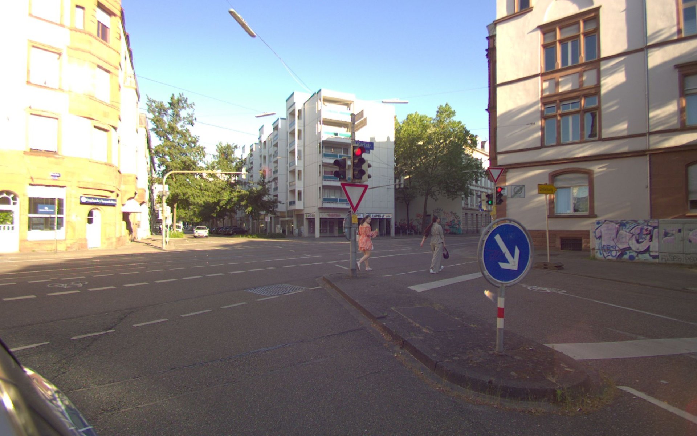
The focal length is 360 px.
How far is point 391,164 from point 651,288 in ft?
143

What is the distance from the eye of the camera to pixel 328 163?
45670 millimetres

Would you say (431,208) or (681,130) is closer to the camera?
(681,130)

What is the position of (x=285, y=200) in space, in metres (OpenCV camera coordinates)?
(-9.27, -2.61, 57.79)

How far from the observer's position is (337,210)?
47.6 metres

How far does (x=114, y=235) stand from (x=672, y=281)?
2729 cm

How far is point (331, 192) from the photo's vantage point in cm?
4773

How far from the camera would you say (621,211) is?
58.7 ft

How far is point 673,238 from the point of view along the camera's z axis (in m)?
13.3

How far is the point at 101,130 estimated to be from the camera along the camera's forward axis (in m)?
22.0

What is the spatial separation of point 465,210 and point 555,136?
122ft

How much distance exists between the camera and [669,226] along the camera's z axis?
13.4m

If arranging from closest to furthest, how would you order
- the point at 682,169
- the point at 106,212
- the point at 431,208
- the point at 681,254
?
the point at 681,254, the point at 682,169, the point at 106,212, the point at 431,208

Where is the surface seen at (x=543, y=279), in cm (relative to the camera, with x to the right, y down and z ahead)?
(570, 174, 1027)

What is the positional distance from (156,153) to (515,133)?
1831 inches

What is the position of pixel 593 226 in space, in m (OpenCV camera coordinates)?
(10.71, 0.43, 15.51)

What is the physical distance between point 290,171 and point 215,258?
118 feet

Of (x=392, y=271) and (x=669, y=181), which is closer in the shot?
(x=392, y=271)

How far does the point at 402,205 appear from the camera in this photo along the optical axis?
67.7 meters

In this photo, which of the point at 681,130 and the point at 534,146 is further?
the point at 534,146

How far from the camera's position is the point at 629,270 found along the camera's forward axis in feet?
38.8

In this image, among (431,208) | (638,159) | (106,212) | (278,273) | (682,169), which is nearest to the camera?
(278,273)

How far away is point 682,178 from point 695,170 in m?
0.61
